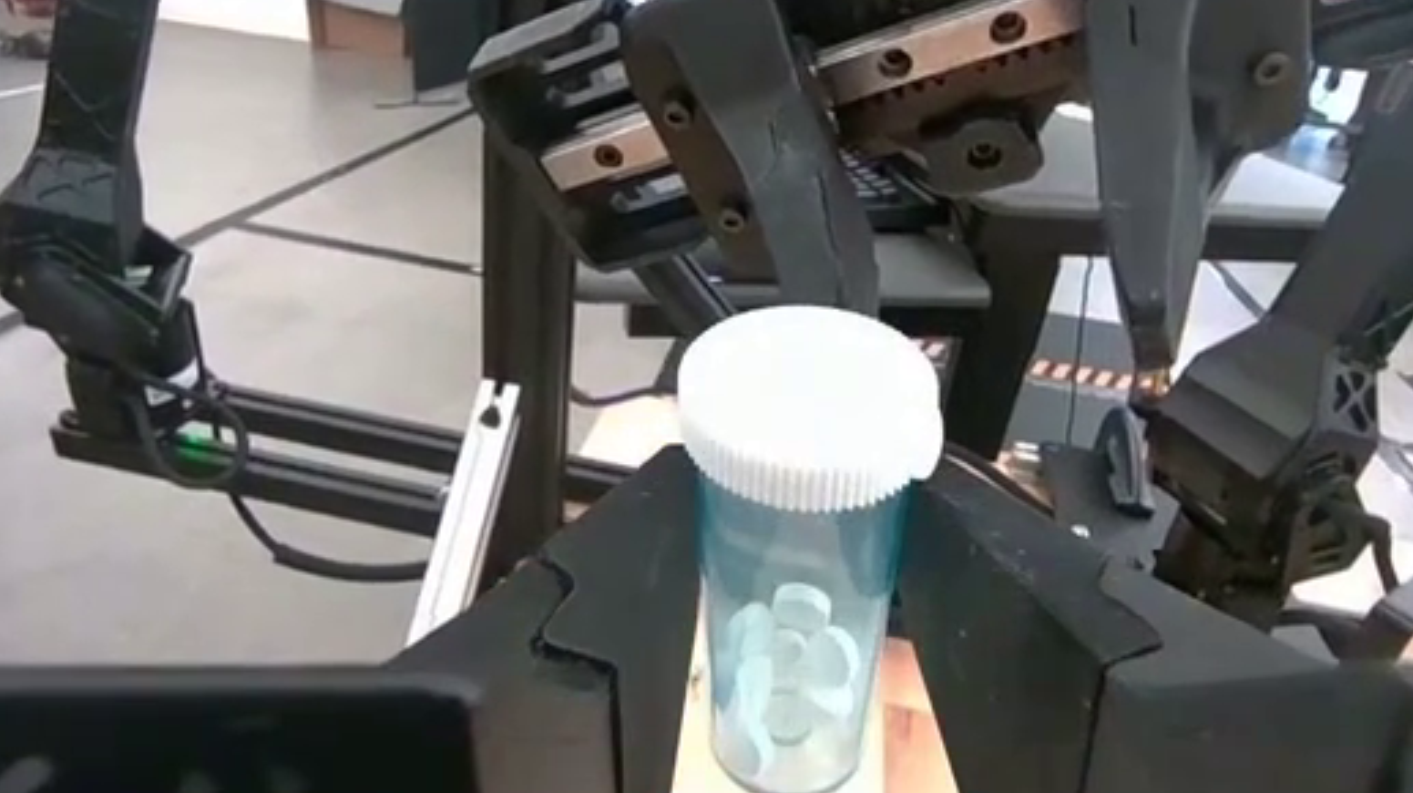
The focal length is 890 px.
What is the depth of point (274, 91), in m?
4.322
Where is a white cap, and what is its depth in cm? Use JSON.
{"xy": [807, 419], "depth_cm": 8.7}
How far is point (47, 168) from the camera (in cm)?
43.8
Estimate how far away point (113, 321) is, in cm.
46.0
